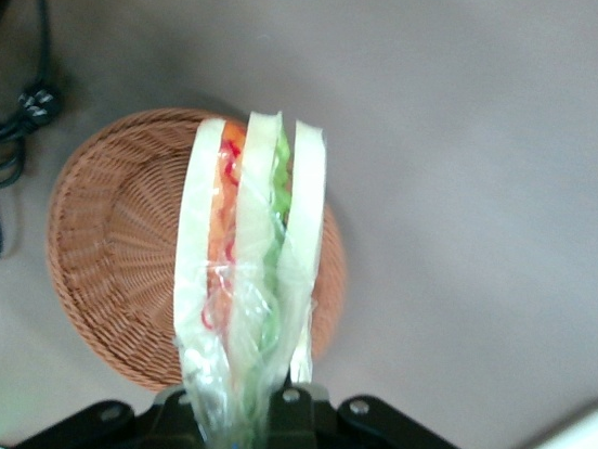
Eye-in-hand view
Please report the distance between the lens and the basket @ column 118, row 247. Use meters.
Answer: 0.448
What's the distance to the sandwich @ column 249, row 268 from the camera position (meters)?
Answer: 0.142
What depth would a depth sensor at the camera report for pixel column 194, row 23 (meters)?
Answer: 0.383
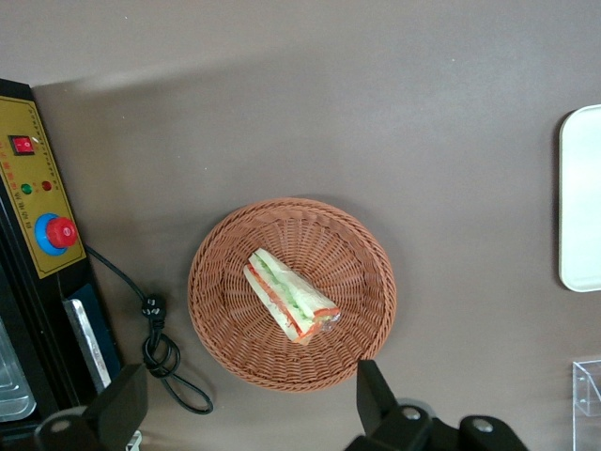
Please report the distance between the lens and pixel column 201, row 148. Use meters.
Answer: 0.517
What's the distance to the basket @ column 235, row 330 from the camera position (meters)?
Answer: 0.563
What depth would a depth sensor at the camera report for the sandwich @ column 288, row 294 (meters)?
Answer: 0.465
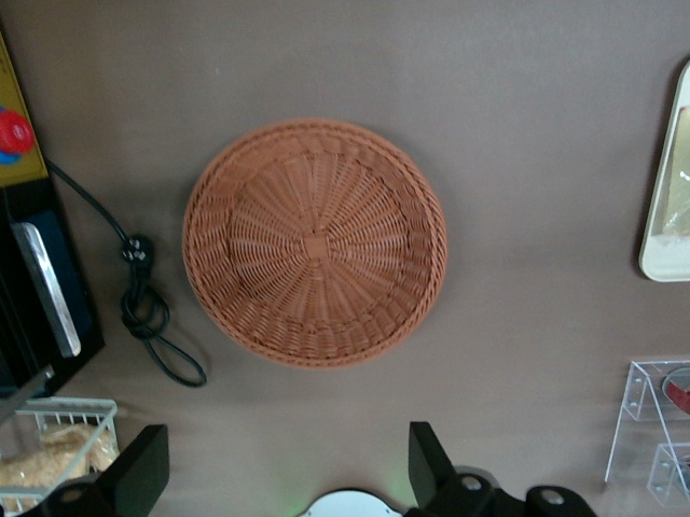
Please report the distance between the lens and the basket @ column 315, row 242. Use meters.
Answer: 0.499
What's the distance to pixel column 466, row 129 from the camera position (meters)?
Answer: 0.463
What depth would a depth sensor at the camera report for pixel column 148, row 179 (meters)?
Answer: 0.487
